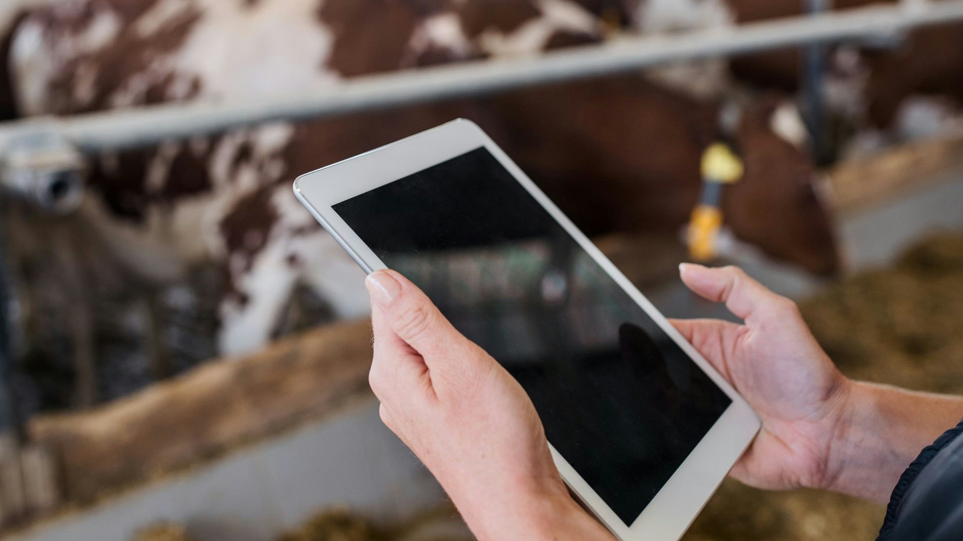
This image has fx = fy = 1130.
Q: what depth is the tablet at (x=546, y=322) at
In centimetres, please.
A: 52.2 centimetres
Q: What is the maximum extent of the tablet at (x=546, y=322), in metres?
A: 0.220 metres
